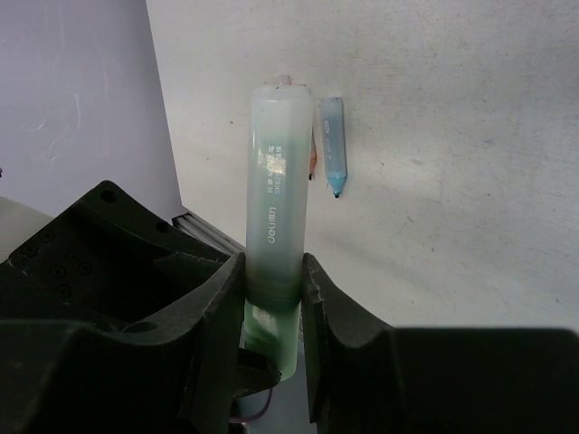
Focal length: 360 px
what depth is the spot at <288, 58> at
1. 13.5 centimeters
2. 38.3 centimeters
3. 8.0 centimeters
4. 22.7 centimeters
2
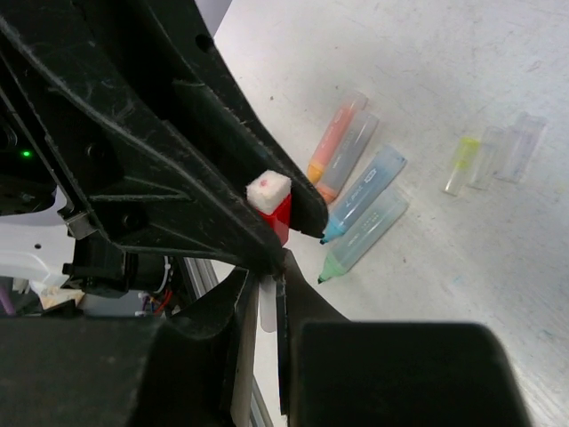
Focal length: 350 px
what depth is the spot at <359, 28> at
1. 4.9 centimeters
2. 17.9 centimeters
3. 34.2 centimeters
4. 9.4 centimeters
3
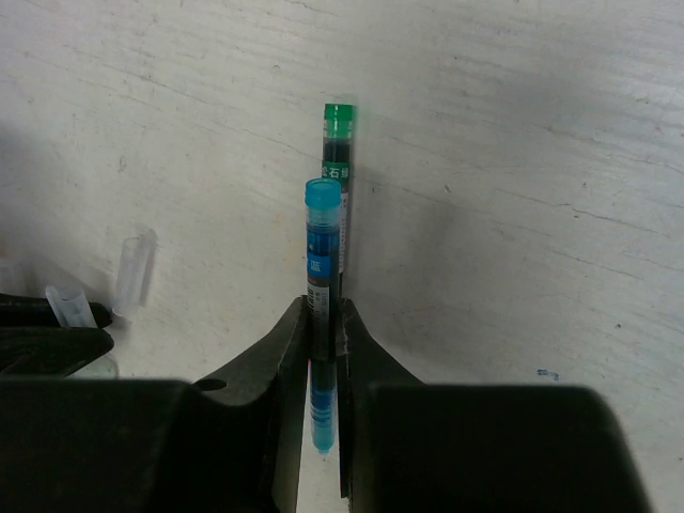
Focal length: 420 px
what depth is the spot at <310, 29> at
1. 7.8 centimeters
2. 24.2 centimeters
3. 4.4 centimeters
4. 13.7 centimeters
4
